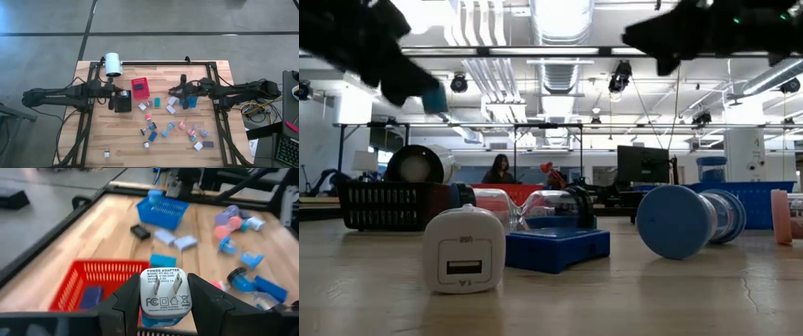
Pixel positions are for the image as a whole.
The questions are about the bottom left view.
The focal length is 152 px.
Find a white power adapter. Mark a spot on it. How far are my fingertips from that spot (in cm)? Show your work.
Where the fingertips would meet: pixel (164, 279), depth ≈ 11.0 cm
White power adapter: pixel (163, 290), depth ≈ 9.5 cm
Forward = object depth − fingertip depth = 9.5 − 11.0 = -1.5 cm
Right of the fingertips ≈ -0.2 cm
Down from the fingertips ≈ 0.4 cm
Straight-line distance = √(forward² + right² + down²) = √((-1.5)² + (-0.2)² + 0.4²) = 1.6 cm
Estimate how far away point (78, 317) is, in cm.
3.4
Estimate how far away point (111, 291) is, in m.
0.315
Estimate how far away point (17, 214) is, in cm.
213.3
